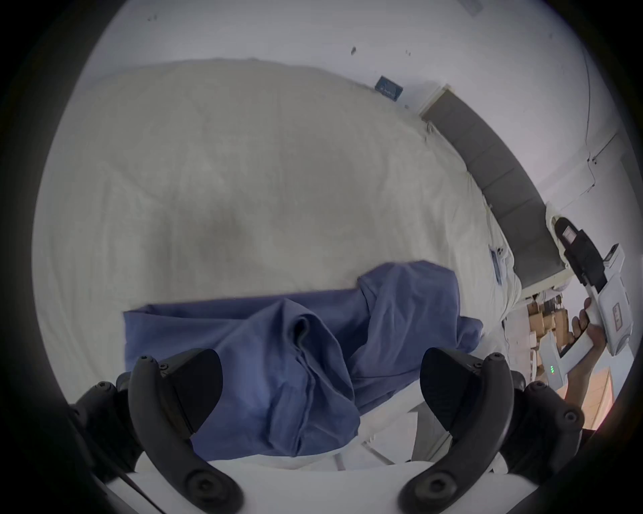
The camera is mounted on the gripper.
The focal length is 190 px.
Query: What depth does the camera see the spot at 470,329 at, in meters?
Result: 0.202 m or so.
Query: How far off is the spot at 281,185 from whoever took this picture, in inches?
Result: I'd estimate 9.6 in.
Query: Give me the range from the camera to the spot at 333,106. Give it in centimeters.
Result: About 41.7 cm.
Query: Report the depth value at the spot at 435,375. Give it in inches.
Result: About 2.7 in from the camera.
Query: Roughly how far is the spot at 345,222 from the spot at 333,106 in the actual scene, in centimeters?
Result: That's roughly 39.7 cm.
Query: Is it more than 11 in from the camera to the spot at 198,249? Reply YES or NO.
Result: NO
